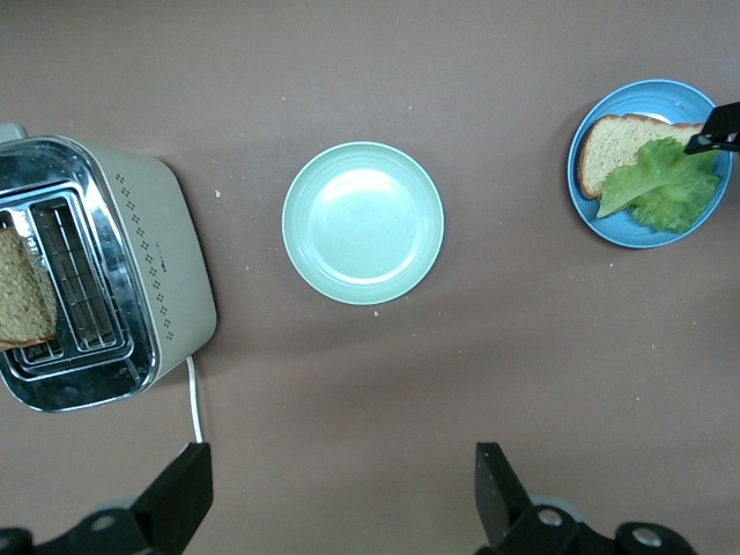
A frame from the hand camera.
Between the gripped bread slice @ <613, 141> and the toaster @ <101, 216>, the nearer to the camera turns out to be the toaster.
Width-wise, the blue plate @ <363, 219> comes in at 198 millimeters.
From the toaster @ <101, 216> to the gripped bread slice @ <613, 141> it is 561 millimeters.
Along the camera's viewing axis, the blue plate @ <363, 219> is 566 millimeters out.
